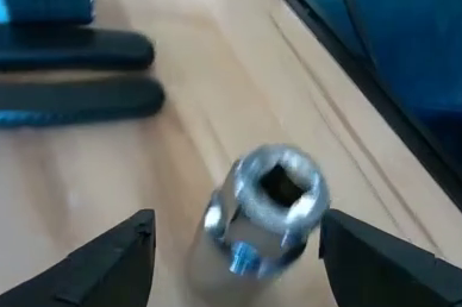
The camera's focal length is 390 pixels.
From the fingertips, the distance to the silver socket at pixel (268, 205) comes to 2.4 cm.
